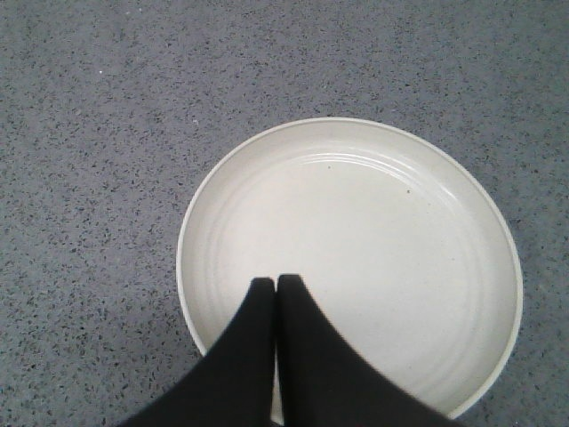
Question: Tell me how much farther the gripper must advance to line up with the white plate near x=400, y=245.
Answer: Approximately 14.9 cm

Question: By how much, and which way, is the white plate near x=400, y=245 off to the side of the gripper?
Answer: Right by 8.4 cm

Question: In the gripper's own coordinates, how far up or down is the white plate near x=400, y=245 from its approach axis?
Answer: Down by 6.2 cm

